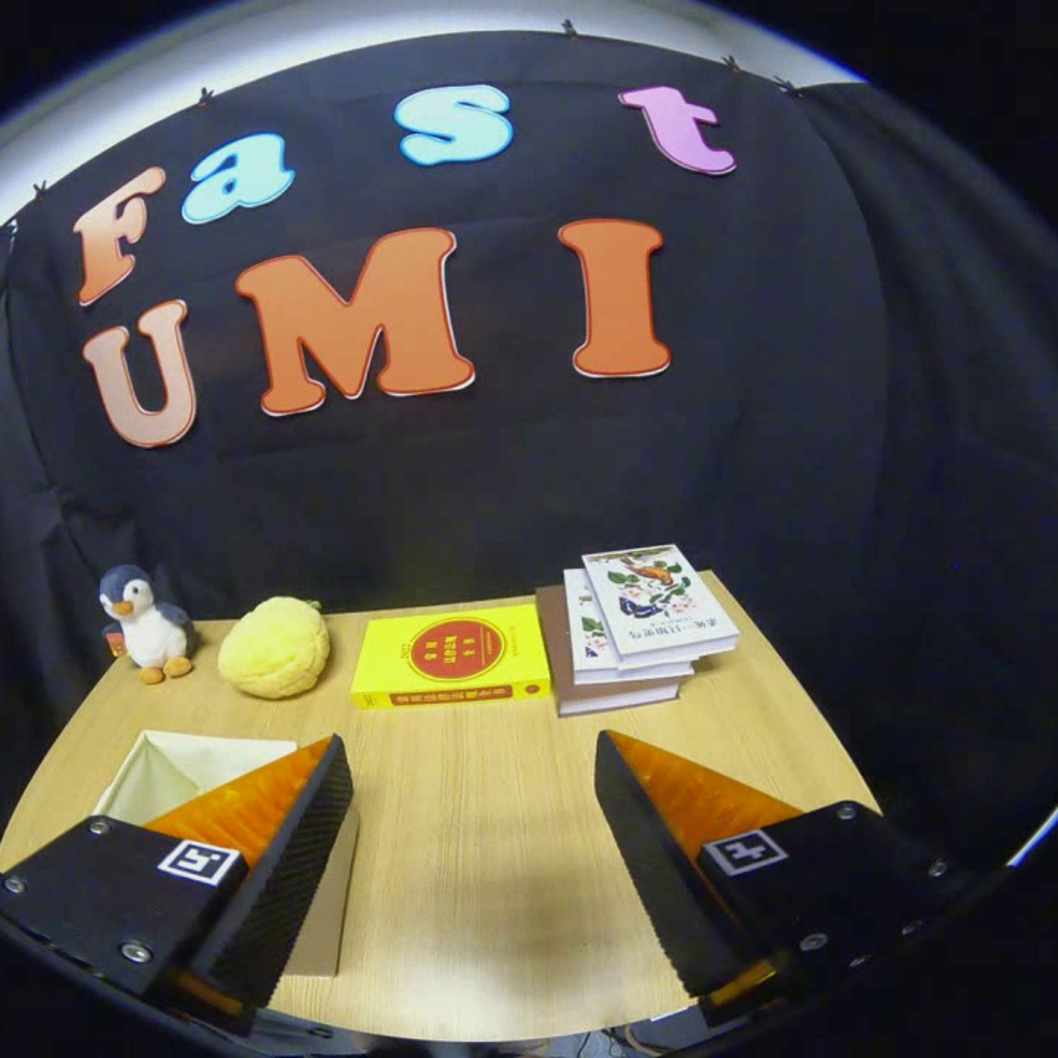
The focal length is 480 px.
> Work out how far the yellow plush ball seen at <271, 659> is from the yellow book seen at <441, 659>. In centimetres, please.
Approx. 23.8 cm.
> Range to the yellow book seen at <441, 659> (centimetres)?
Approx. 64.7 cm.
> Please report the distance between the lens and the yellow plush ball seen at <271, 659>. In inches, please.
Approx. 24.1 in.
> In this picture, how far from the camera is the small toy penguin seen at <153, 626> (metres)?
Approx. 0.695 m.
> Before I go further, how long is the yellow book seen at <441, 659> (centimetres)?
Approx. 26.0 cm.
